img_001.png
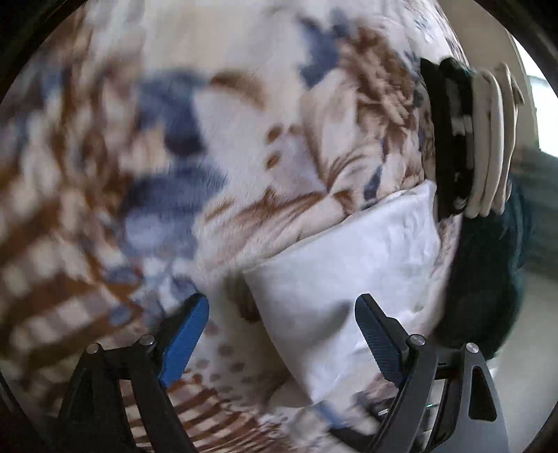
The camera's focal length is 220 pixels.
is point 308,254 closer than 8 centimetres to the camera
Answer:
No.
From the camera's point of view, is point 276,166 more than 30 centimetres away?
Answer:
No.
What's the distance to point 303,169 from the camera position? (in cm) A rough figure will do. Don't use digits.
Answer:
Twelve centimetres.
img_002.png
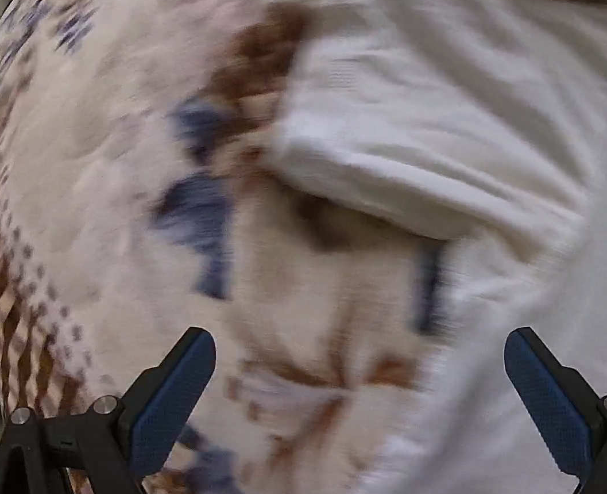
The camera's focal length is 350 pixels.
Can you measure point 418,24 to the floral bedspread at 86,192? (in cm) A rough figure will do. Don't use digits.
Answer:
Twenty-six centimetres.
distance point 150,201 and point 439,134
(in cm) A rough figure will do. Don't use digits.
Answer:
Eighteen centimetres.
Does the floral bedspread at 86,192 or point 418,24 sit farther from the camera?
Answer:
The floral bedspread at 86,192.
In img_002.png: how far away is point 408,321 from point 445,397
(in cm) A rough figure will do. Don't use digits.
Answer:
Four centimetres.
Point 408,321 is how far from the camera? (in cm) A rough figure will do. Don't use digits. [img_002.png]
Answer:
Fifteen centimetres.
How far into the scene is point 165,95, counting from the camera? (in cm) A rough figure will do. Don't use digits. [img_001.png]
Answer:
Seven centimetres.
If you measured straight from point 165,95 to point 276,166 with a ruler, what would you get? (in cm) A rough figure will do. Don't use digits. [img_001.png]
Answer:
Seven centimetres.
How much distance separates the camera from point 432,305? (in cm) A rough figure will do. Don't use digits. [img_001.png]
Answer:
Forty-eight centimetres.
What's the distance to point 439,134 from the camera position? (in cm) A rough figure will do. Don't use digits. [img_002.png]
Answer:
Sixteen centimetres.
